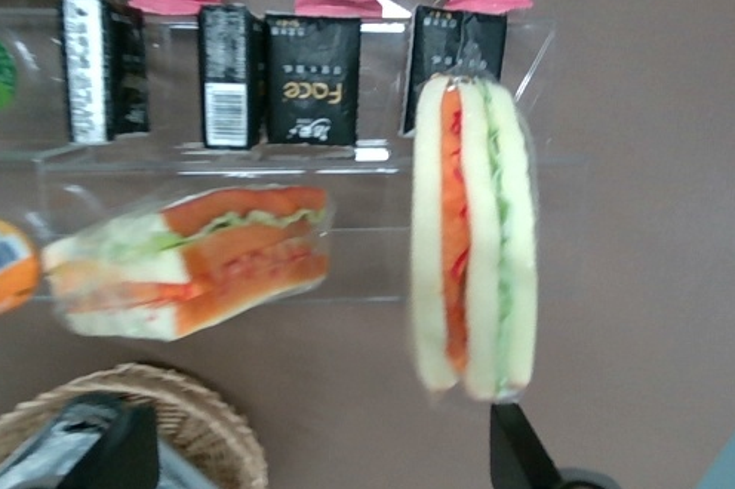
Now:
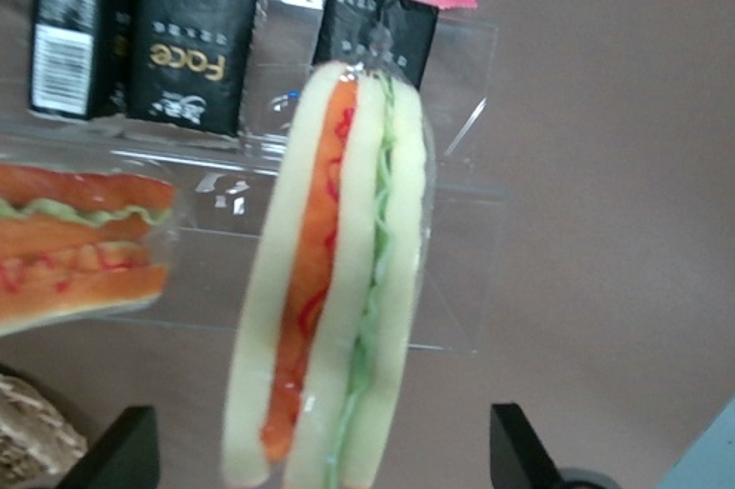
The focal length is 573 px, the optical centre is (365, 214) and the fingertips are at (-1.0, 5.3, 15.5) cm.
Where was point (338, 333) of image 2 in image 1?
[483, 279]
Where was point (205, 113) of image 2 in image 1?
[330, 130]
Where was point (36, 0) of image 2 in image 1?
[202, 65]
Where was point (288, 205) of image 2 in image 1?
[427, 190]
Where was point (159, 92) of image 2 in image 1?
[293, 120]
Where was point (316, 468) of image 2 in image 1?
[489, 372]
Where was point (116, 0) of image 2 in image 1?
[256, 54]
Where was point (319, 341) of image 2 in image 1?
[470, 286]
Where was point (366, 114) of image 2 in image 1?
[471, 113]
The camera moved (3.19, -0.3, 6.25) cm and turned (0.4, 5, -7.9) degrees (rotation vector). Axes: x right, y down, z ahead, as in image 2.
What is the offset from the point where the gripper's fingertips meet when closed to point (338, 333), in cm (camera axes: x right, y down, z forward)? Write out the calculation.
Same point in image 1: (483, 279)
Lens distortion: small
Without the rotation = (483, 279) rotated by (-0.4, -5, 7.9) degrees = (422, 294)
Shift in x = 422 - 338 = 84 px
Pixels from centre = 422 - 365 = 57 px
Depth = (focal length · move right - pixels from centre · move ahead) / shift = (573 · 3.19 - 57 · 6.25) / 84 = (1827.87 - 356.25) / 84 = 1471.62 / 84 = 17.5 cm
Right of the camera = (x - centre x) · depth / focal length = (338 - 365) · 17.5 / 573 = -0.8 cm
Down from the camera = (y - centre y) · depth / focal length = (333 - 214) · 17.5 / 573 = 3.6 cm
Offset = (right, down, depth) - fingertips = (-0.8, 3.6, 17.5) - (-1.0, 5.3, 15.5) = (0.2, -1.7, 2.0) cm
Between the fingers? no
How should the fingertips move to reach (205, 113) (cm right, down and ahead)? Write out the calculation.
Same point in image 1: (330, 130)
Lens distortion: small
Without the rotation = (330, 130) rotated by (-0.4, -5, 7.9) degrees = (291, 126)
Shift in x = 291 - 205 = 86 px
Pixels from centre = 291 - 365 = -74 px
Depth = (focal length · move right - pixels from centre · move ahead) / shift = (573 · 3.19 - (-74) · 6.25) / 86 = (1827.87 - (-462.5)) / 86 = 2290.37 / 86 = 26.6 cm
Right of the camera = (x - centre x) · depth / focal length = (205 - 365) · 26.6 / 573 = -7.4 cm
Down from the camera = (y - centre y) · depth / focal length = (113 - 214) · 26.6 / 573 = -4.7 cm
Offset = (right, down, depth) - fingertips = (-7.4, -4.7, 26.6) - (-1.0, 5.3, 15.5) = (-6.4, -10.0, 11.1) cm
Between the fingers? no
